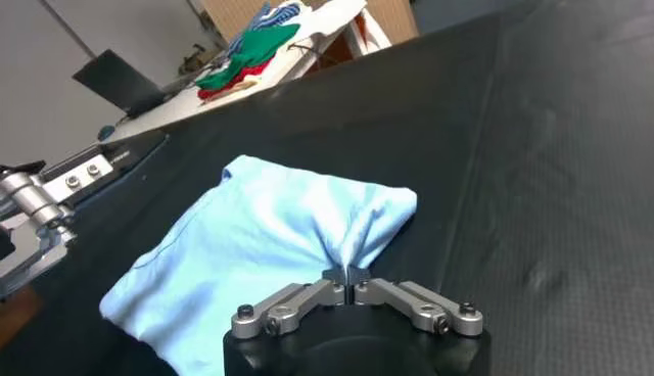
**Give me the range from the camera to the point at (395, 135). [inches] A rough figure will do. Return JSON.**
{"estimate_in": 14}

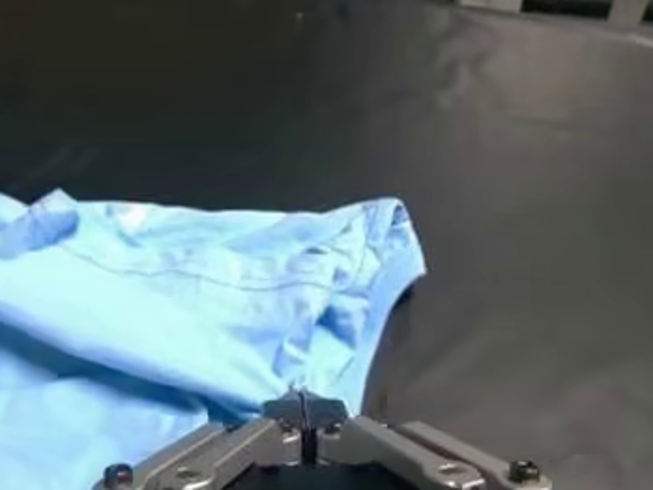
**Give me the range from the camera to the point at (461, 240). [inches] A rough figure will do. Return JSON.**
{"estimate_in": 13}

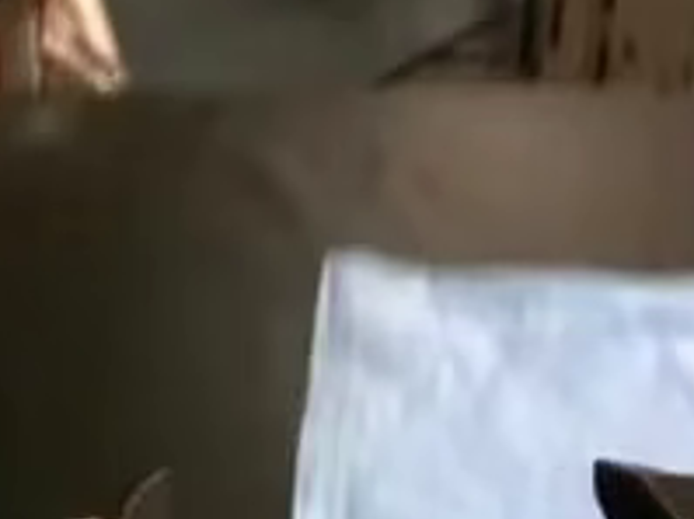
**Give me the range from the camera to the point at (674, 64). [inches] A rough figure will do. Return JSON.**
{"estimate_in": 58}

